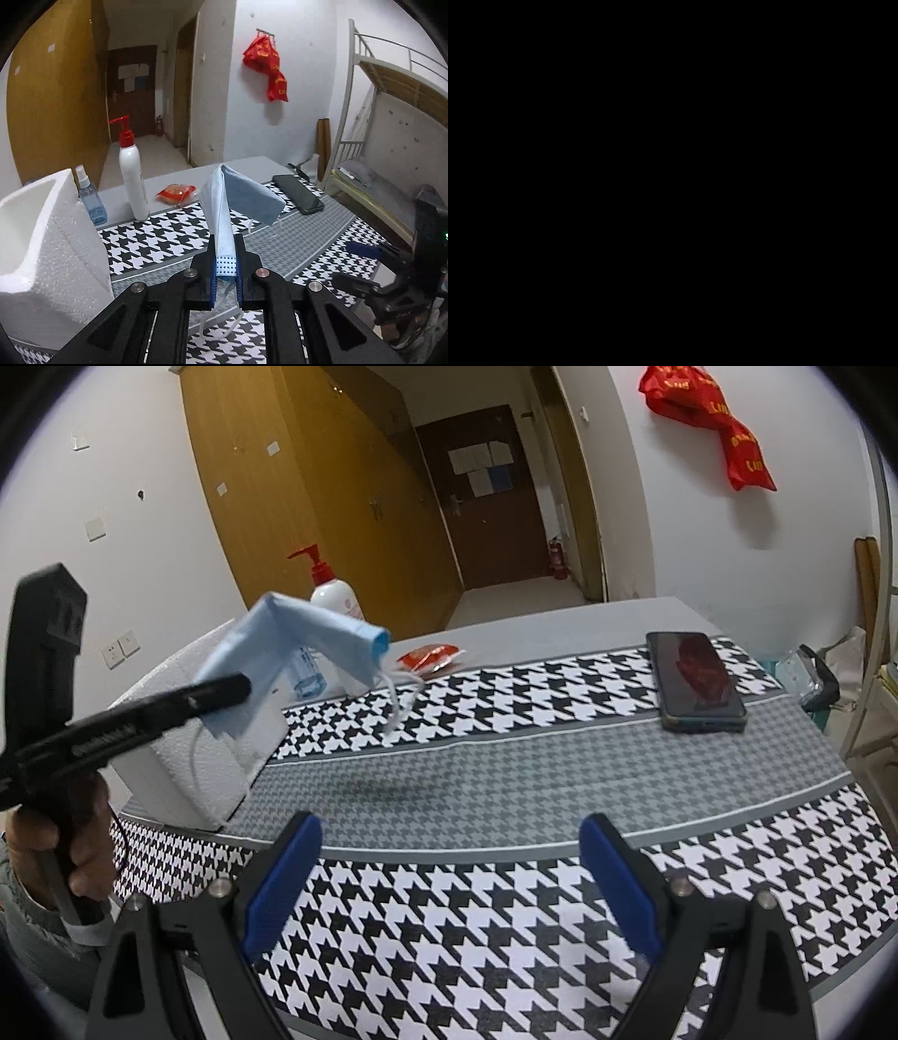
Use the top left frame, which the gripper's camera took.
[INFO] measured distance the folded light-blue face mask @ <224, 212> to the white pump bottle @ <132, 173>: 216 millimeters.
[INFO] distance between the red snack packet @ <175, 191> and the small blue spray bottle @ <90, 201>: 187 millimeters.
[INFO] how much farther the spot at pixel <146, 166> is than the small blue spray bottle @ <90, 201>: 1897 millimeters.
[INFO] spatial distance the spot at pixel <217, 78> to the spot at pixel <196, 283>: 1528 millimeters.
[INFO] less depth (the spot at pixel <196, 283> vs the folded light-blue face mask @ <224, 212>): The spot at pixel <196, 283>.
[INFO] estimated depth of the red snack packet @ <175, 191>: 366 millimeters.
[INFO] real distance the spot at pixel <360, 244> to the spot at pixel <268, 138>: 1540 millimeters.
